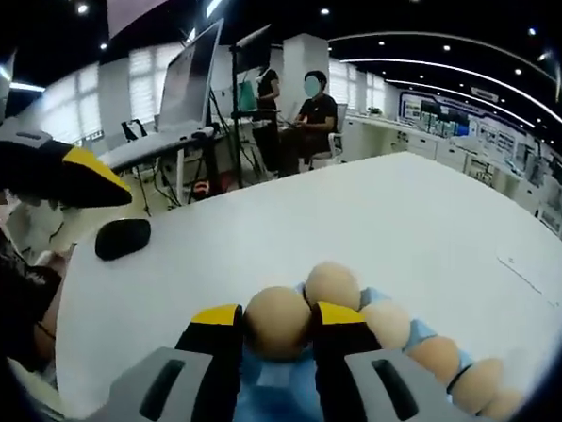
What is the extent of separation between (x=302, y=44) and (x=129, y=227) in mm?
4352

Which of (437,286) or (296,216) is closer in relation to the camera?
(437,286)

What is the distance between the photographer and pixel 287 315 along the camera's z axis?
9.3 cm

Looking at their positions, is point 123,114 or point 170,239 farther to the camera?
point 123,114

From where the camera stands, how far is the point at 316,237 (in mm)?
252

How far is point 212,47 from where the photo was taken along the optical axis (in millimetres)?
279

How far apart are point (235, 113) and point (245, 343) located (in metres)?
1.58

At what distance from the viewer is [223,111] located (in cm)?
364.9

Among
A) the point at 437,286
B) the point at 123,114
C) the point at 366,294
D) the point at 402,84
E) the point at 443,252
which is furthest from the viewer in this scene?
the point at 402,84

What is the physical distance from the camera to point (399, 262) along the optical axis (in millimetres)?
203

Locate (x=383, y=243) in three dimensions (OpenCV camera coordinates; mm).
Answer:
(136, 42, 237)

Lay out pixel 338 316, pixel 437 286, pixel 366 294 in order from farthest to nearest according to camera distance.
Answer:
1. pixel 437 286
2. pixel 366 294
3. pixel 338 316

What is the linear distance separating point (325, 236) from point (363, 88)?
265.17 inches

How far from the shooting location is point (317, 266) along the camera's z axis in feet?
0.47

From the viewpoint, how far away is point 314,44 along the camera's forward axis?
301.8 centimetres

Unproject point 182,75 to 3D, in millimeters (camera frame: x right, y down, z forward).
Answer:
(-250, -348, 374)

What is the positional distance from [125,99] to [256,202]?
4443 mm

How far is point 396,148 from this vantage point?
3193 millimetres

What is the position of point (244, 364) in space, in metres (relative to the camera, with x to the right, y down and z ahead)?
(-0.021, 0.092, 0.092)

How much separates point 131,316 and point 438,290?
323 millimetres

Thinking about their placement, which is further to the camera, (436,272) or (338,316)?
(436,272)

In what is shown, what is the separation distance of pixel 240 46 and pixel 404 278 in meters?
1.71

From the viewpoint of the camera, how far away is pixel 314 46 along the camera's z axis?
3.04 metres
